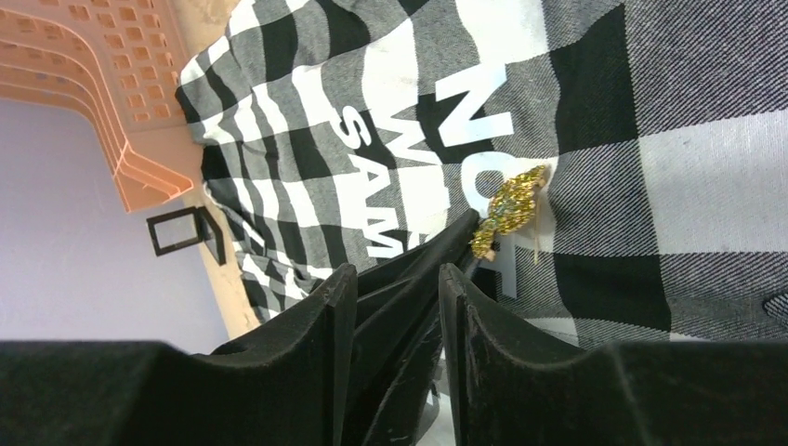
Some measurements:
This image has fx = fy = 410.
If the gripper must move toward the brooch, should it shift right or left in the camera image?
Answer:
Right
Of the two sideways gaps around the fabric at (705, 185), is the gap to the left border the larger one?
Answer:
Yes
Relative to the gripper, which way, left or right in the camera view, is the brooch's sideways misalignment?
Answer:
Right
